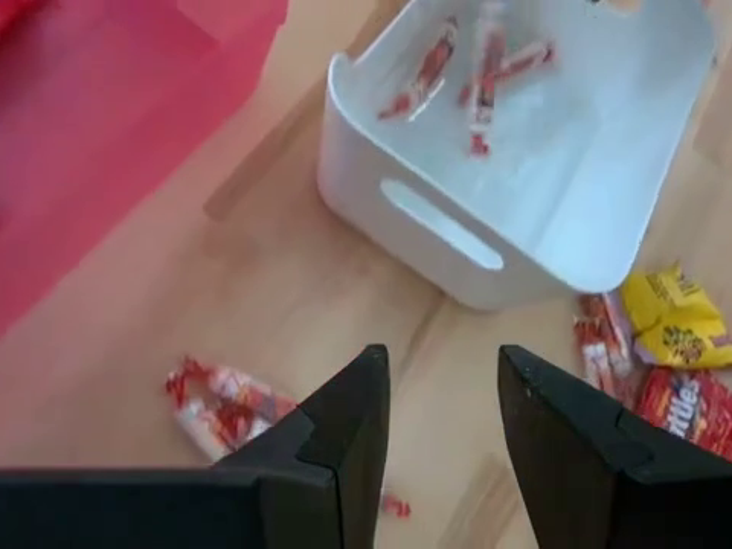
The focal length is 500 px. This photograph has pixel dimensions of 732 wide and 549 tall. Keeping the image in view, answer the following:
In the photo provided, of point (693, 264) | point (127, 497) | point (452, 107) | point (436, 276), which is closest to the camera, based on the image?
point (127, 497)

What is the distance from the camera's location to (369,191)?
0.673 ft

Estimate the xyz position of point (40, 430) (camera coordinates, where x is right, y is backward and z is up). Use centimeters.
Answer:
(-12.3, -19.4, -5.9)

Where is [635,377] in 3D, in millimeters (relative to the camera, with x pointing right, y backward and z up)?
(148, -260, -57)

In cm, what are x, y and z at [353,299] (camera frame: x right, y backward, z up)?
(-0.6, -23.9, -1.2)

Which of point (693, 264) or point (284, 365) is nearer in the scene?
point (284, 365)

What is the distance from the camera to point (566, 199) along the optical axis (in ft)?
0.927

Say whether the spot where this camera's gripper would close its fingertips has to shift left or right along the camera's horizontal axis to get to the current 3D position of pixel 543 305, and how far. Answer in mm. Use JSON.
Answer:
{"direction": "right", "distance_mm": 80}

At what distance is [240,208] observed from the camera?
238 mm

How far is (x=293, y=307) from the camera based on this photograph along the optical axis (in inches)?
9.10

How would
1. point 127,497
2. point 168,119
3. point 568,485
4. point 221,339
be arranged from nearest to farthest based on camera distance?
1. point 127,497
2. point 568,485
3. point 168,119
4. point 221,339

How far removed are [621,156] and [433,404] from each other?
16.4 cm

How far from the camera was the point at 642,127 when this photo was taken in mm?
253

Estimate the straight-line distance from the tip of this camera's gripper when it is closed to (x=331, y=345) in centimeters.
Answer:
12.7

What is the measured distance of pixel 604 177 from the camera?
0.259 m

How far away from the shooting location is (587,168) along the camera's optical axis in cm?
28.8

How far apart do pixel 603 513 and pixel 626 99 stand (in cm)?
30.0

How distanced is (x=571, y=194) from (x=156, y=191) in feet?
0.727

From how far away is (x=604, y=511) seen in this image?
0.060 metres

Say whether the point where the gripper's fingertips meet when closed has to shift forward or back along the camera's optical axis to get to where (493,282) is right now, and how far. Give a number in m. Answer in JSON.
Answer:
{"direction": "forward", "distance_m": 0.103}

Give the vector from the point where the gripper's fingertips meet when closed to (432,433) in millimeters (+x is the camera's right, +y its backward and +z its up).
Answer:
(14, -123, -55)

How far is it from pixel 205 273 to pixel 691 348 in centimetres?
25.2

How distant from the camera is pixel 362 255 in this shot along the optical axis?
0.247m

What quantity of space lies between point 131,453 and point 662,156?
0.257 m

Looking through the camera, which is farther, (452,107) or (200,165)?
(452,107)

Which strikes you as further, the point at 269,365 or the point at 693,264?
the point at 693,264

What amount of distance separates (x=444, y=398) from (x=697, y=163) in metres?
0.257
